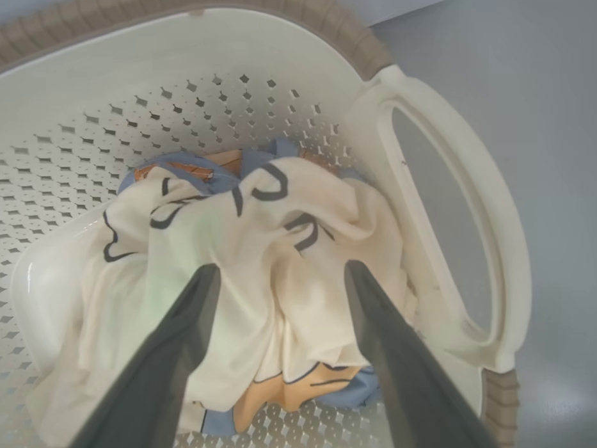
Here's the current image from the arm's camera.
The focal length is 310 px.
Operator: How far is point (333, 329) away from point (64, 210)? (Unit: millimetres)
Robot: It's about 170 mm.
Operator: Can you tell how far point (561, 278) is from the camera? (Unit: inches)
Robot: I'd say 9.8 in.
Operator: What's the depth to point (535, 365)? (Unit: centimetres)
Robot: Looks like 25.3 cm.
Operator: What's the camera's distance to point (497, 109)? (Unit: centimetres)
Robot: The camera is 24.2 cm from point (497, 109).
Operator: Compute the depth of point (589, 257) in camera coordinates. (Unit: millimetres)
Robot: I'd say 249 mm.
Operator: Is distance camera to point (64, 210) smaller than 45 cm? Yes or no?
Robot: Yes
